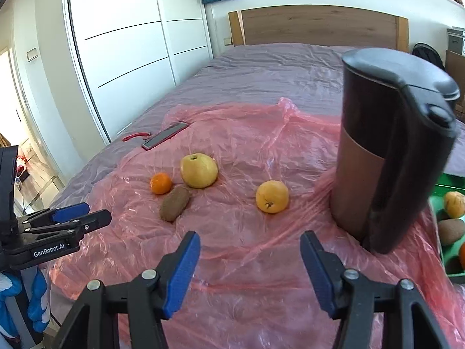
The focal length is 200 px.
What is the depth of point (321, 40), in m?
1.251
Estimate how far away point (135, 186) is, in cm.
40.2
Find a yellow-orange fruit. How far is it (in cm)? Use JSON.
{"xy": [271, 197], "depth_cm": 30.0}
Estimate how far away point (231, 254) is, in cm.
25.1
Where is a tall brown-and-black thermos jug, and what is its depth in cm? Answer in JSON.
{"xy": [388, 165], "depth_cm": 15.3}
